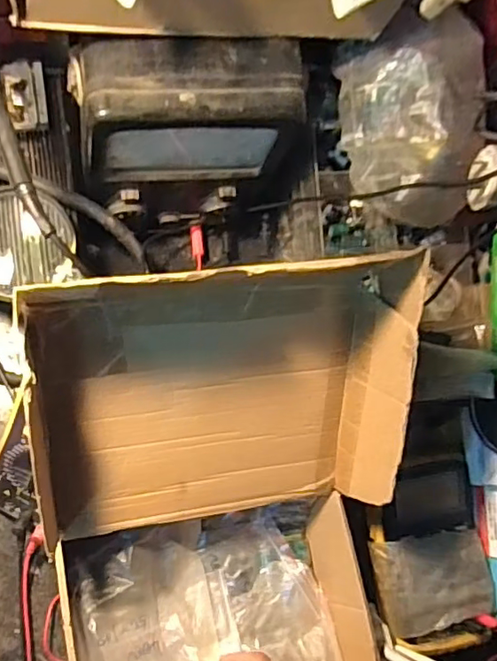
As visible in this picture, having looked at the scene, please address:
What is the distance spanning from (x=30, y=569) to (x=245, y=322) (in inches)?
11.76

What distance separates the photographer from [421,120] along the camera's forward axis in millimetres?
478

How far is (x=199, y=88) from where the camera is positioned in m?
0.421

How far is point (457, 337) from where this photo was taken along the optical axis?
1.729 ft

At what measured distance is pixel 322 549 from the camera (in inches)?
20.27

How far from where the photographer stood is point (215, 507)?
453 millimetres

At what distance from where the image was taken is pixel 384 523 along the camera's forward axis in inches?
21.10

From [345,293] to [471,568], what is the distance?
0.303 meters

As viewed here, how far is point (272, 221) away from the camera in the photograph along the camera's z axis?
1.981 ft

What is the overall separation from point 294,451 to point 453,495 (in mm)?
189

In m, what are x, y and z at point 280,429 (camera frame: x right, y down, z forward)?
(0.022, 0.085, 0.451)

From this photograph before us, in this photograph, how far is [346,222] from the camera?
566mm

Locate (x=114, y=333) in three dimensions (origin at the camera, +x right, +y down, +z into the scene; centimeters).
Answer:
(-9.5, 0.6, 38.2)

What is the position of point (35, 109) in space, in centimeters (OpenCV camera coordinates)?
(-18.4, -17.8, 49.0)

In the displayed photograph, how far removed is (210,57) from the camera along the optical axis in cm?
42.9
